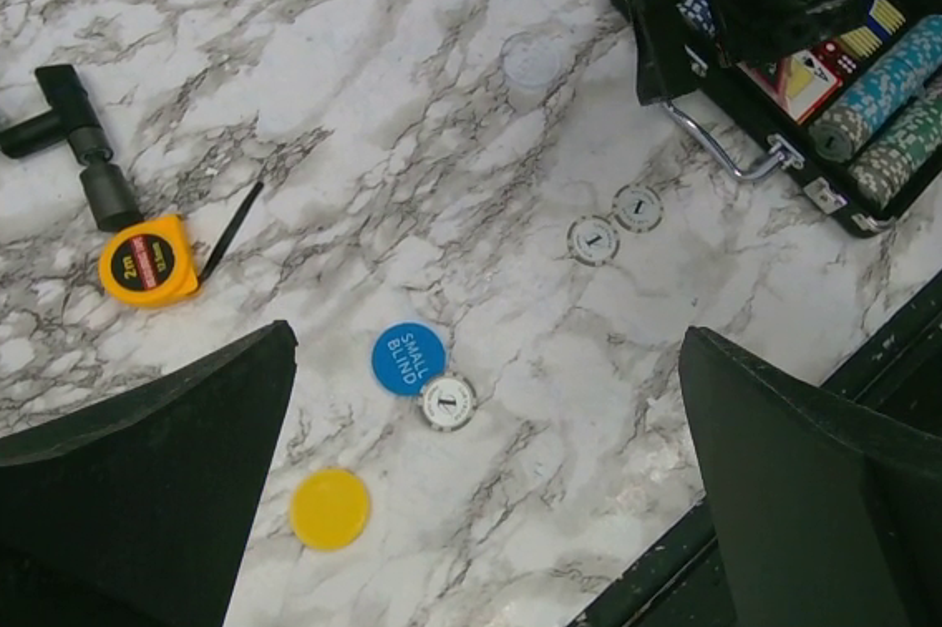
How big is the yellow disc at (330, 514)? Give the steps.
Physical size ≈ 4.9 cm
Endpoints: (330, 470), (330, 549)
Apparent size = 549 - 470 = 79 px
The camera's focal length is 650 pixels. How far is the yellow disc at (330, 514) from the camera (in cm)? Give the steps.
Depth = focal length * physical size / apparent size = 650 * 4.9 / 79 = 40.3 cm
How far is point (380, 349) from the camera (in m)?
0.446
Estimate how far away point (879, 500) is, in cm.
7.0
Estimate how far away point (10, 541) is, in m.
0.067
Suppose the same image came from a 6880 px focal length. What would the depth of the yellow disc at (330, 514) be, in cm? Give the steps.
Depth = focal length * physical size / apparent size = 6880 * 4.9 / 79 = 426.7 cm
